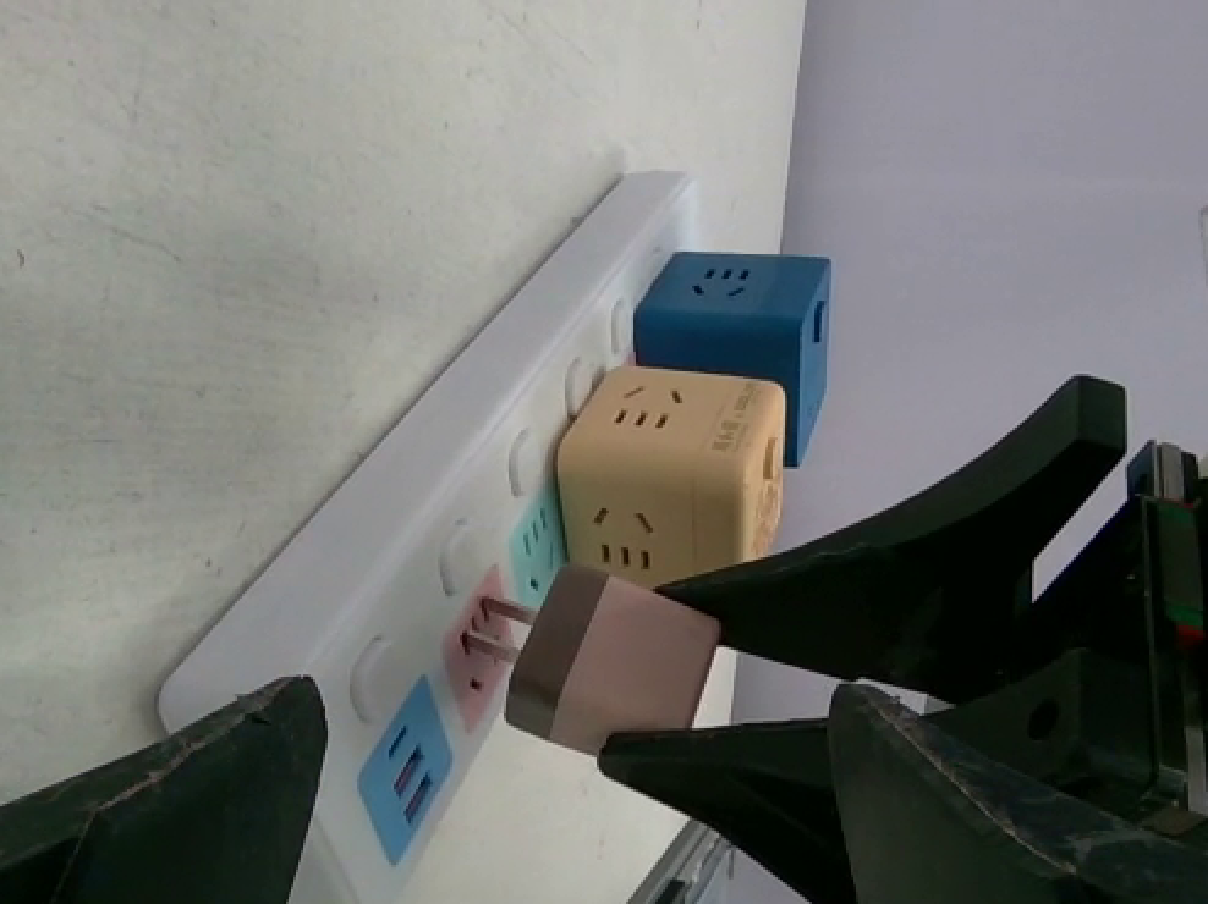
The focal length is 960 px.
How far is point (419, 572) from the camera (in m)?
0.218
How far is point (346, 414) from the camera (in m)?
0.234
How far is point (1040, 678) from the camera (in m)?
0.158
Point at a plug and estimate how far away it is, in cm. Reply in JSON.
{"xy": [617, 658], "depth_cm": 23.2}
